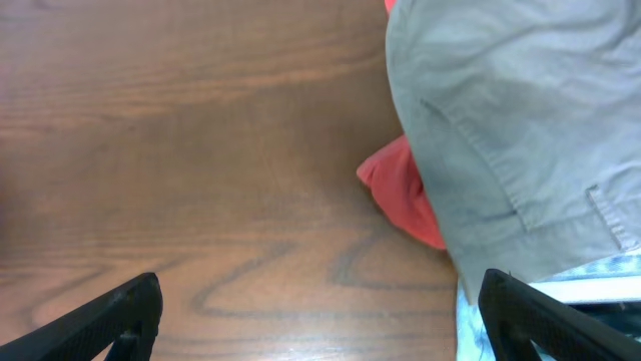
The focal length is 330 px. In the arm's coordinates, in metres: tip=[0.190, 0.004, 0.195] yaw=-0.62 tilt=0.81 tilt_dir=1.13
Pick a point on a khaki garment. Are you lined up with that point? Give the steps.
Khaki garment: pixel (521, 120)
Going straight down, the gripper lands at: (360, 301)
Offset right in the image ≈ 0.142 m
Offset up in the image ≈ 0.143 m
Image right, in the arm's axes = (cos(yaw), sin(yaw)) = (cos(-0.62), sin(-0.62)) = (0.814, -0.581)
Image up, in the arm's axes = (-sin(yaw), cos(yaw)) = (0.581, 0.814)
Move = offset right × image right + offset up × image up = 0.142 × (0.814, -0.581) + 0.143 × (0.581, 0.814) = (0.199, 0.034) m
Target = tip + move = (0.190, 0.004) + (0.199, 0.034) = (0.389, 0.038) m
Length of the move = √(0.199² + 0.034²) = 0.202 m
Lined up (within 0.02 m)? 0.202 ≥ 0.02, so no
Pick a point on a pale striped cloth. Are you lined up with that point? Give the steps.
Pale striped cloth: pixel (471, 321)
Going straight down, the gripper lands at: (360, 301)
Offset right in the image ≈ 0.087 m
Offset up in the image ≈ -0.014 m
Image right, in the arm's axes = (cos(yaw), sin(yaw)) = (cos(-0.62), sin(-0.62)) = (0.814, -0.581)
Image up, in the arm's axes = (-sin(yaw), cos(yaw)) = (0.581, 0.814)
Move = offset right × image right + offset up × image up = 0.087 × (0.814, -0.581) + (-0.014) × (0.581, 0.814) = (0.063, -0.062) m
Target = tip + move = (0.190, 0.004) + (0.063, -0.062) = (0.253, -0.058) m
Length of the move = √(0.063² + (-0.062)²) = 0.088 m
Lined up (within 0.02 m)? 0.088 ≥ 0.02, so no
